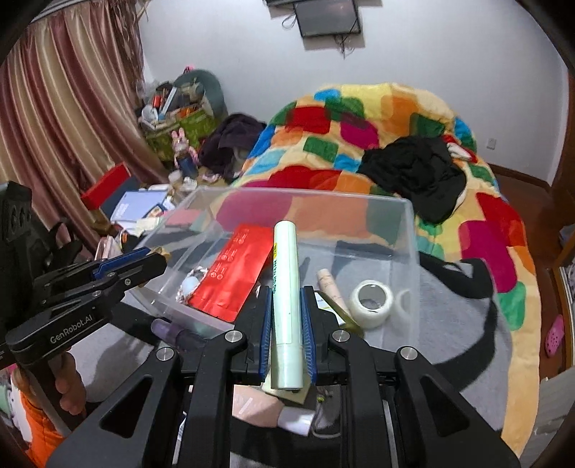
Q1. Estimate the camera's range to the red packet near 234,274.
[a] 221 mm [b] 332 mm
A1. [a] 221 mm

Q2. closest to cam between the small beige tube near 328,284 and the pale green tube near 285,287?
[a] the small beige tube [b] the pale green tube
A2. [b] the pale green tube

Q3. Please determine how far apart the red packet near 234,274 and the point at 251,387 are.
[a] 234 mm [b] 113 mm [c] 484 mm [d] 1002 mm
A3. [b] 113 mm

